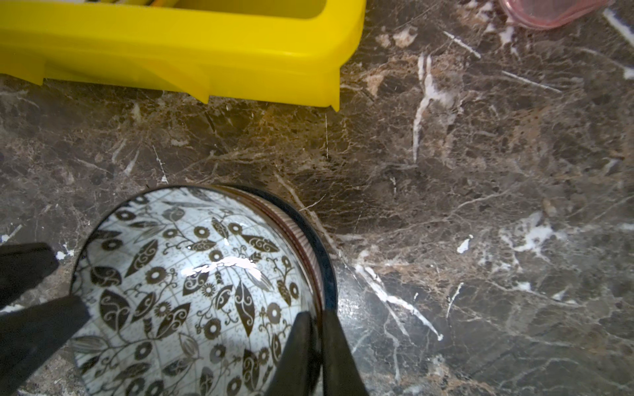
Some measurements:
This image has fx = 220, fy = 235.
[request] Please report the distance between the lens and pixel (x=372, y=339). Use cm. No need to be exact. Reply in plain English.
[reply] Pixel (x=372, y=339) appears at a camera distance of 17 centimeters.
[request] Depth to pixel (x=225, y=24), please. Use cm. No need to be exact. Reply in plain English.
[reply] Pixel (x=225, y=24) appears at a camera distance of 8 centimeters.
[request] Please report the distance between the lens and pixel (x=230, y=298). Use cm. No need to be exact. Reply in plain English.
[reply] From the lens, pixel (x=230, y=298) is about 14 centimeters away.
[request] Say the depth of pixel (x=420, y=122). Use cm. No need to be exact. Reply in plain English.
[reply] The range from the camera to pixel (x=420, y=122) is 16 centimeters.
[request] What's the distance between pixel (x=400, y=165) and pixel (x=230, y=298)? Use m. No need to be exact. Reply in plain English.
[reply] Between pixel (x=400, y=165) and pixel (x=230, y=298), the distance is 0.14 meters.
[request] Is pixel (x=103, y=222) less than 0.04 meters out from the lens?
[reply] no
